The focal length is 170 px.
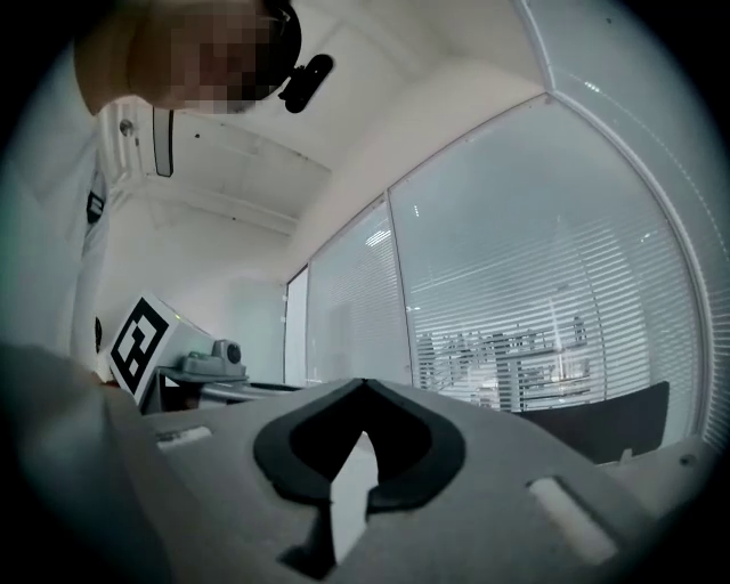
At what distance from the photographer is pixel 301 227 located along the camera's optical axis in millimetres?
2381

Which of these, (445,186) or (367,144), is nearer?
(445,186)

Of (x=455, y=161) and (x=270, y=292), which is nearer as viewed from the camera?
(x=455, y=161)

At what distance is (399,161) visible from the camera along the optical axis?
1.035 m

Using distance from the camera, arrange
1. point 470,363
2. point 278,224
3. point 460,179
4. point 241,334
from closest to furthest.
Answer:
1. point 470,363
2. point 460,179
3. point 241,334
4. point 278,224

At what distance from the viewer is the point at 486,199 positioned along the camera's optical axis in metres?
0.594

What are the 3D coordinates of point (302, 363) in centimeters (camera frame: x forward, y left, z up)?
(166.2, 66.9, -75.4)

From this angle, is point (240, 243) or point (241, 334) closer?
point (241, 334)

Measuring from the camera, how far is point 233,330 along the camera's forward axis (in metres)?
1.935

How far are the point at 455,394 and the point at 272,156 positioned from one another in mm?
2840

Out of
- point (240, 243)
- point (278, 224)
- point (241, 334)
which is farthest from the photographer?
point (278, 224)

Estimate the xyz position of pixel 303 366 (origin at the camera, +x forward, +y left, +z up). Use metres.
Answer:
(1.633, 0.648, -0.778)

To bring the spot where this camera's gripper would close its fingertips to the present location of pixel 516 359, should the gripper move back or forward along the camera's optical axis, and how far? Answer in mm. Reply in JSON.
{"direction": "forward", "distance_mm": 343}

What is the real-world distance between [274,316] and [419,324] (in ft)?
7.183

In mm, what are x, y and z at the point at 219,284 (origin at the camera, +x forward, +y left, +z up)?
(2006, 2087, 93)

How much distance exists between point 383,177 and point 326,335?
1.299m

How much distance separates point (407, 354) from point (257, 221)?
302.2cm

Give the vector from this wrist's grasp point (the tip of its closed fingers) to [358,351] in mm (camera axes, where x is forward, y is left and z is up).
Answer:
(926, 44, -324)

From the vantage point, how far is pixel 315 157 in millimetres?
1807

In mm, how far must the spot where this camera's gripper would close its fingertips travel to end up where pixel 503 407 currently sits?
682

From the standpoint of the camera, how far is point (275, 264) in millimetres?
2554

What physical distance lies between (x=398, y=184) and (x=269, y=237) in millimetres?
2477

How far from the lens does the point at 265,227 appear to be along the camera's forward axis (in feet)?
8.649

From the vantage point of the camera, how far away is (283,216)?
8.192 feet

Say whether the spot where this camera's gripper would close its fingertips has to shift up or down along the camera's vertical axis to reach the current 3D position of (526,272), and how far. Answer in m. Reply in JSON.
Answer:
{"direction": "up", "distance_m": 0.119}

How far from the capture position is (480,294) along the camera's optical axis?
1.912 feet

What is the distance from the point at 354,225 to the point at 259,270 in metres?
1.875
